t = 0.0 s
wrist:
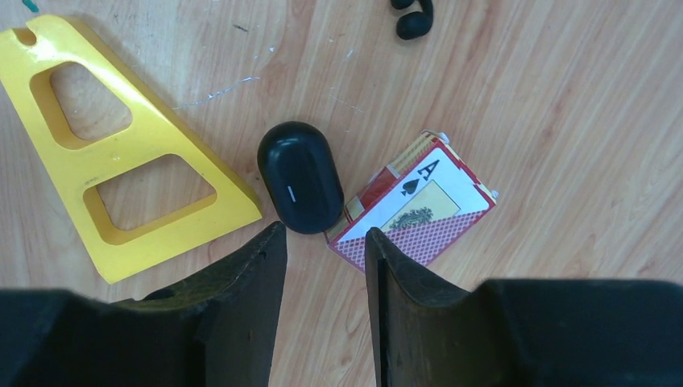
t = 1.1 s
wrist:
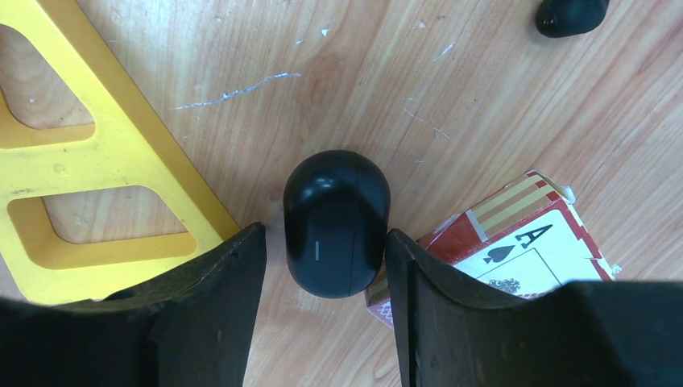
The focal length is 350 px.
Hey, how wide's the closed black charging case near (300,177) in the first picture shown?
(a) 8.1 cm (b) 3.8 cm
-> b
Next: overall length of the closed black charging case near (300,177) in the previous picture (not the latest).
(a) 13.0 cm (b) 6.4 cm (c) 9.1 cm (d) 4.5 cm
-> b
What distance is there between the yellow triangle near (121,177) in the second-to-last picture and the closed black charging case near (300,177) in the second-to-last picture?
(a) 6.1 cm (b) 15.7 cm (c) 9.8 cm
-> c
